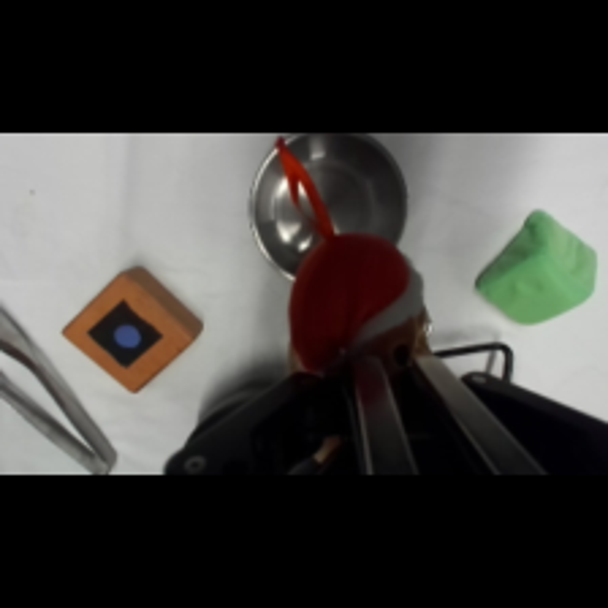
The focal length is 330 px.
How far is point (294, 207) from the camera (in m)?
0.31
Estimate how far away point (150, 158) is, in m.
0.30
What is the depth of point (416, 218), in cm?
32.9
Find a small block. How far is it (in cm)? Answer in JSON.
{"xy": [134, 327], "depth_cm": 30.5}
